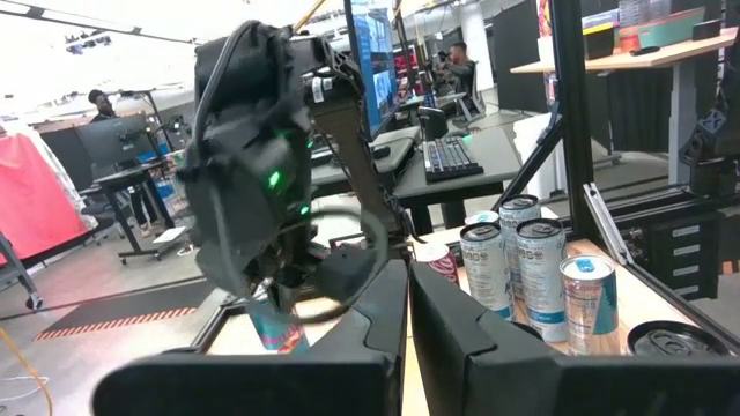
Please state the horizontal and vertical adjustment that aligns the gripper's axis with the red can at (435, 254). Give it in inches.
Right by 3.0 in and down by 7.2 in.

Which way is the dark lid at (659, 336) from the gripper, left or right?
Right.

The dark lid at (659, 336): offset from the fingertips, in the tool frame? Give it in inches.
Right by 7.6 in, down by 4.7 in and forward by 4.8 in.

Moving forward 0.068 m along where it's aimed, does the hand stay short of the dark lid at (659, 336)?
Yes.

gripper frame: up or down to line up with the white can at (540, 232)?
Down.

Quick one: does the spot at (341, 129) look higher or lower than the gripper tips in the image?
Higher.

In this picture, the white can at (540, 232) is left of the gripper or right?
Right.

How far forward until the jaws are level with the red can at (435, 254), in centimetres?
38.3 cm.

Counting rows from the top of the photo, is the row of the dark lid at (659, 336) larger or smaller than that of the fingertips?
Larger.

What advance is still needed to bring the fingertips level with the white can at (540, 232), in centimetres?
31.8 cm.

